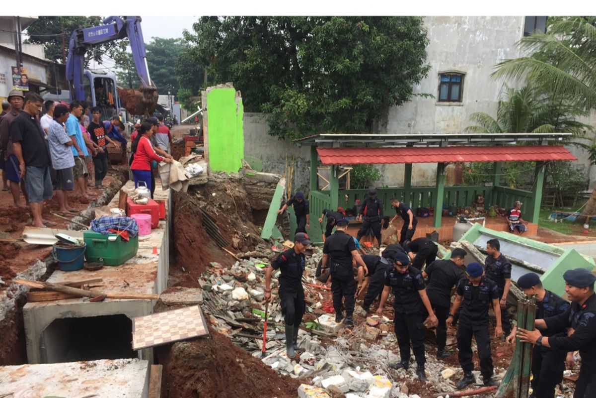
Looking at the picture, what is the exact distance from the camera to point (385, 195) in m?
12.8

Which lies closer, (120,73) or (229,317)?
(229,317)

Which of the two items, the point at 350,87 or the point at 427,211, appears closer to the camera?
the point at 427,211

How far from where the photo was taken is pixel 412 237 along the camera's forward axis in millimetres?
11742

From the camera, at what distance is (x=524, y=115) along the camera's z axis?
16.8m

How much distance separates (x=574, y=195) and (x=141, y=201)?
1936 centimetres

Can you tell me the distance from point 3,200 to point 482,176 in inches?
657

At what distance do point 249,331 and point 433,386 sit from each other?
2.79 metres

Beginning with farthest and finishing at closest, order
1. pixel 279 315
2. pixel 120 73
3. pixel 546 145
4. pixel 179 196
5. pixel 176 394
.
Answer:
pixel 120 73, pixel 546 145, pixel 179 196, pixel 279 315, pixel 176 394

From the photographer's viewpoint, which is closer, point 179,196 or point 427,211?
point 179,196

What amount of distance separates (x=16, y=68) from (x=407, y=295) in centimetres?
1775

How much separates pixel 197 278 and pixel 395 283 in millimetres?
3980

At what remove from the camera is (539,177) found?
12906 millimetres

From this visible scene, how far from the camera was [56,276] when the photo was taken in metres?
4.95

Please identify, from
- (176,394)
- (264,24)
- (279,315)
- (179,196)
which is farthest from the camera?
(264,24)

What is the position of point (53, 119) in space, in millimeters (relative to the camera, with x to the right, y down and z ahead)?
(-3904, -1272, 6750)

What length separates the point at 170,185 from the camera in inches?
309

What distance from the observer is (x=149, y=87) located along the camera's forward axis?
11906 millimetres

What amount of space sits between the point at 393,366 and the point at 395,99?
13.9 m

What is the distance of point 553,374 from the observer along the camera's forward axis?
4.73 meters

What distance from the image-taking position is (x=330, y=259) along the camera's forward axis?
7234 mm

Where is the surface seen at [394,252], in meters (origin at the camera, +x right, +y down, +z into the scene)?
(1.50, 0.83, 6.61)

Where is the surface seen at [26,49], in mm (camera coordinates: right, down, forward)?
(-15153, -8305, 23609)
